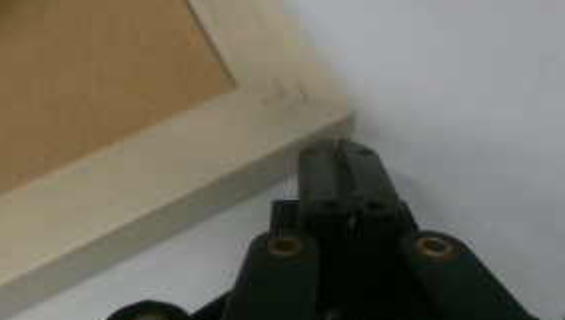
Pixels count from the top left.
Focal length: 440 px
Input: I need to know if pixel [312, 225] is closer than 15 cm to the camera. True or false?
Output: true
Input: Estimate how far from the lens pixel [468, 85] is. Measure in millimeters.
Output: 139
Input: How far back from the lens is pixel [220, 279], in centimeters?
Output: 9.8
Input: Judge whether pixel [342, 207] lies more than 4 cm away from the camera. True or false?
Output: true
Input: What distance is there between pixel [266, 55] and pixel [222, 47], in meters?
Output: 0.015
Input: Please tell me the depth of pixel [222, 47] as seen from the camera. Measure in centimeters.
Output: 13.9
